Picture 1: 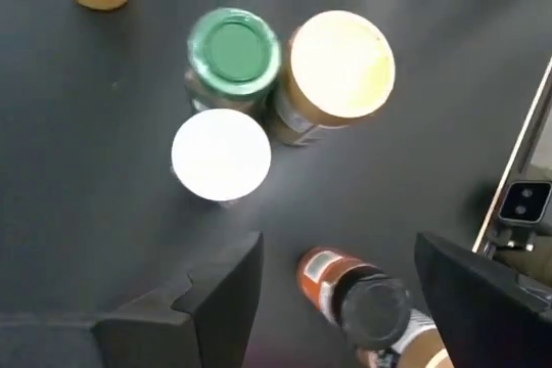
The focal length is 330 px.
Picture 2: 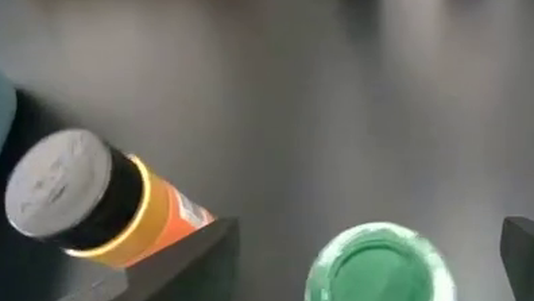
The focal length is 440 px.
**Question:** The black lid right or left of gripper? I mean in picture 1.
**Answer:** Right.

